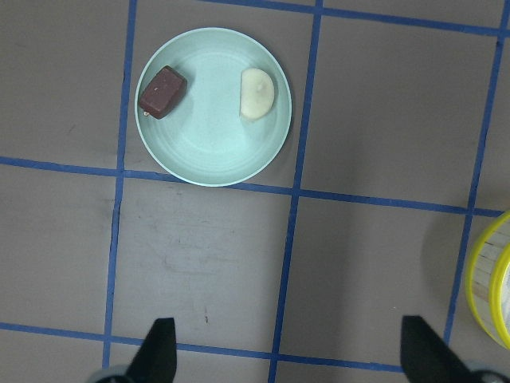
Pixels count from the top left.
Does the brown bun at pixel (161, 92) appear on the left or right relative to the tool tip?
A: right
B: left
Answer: B: left
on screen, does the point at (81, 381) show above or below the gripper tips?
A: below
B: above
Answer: A: below
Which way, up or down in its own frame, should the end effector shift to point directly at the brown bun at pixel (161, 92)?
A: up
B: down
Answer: A: up
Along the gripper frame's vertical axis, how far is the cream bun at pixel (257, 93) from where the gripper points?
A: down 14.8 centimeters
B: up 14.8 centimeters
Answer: B: up 14.8 centimeters
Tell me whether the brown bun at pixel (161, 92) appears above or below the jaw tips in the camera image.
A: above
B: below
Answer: A: above
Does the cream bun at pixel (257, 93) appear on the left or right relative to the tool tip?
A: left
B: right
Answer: A: left
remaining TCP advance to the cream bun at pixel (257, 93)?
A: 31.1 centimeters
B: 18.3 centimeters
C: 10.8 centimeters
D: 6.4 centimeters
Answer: A: 31.1 centimeters
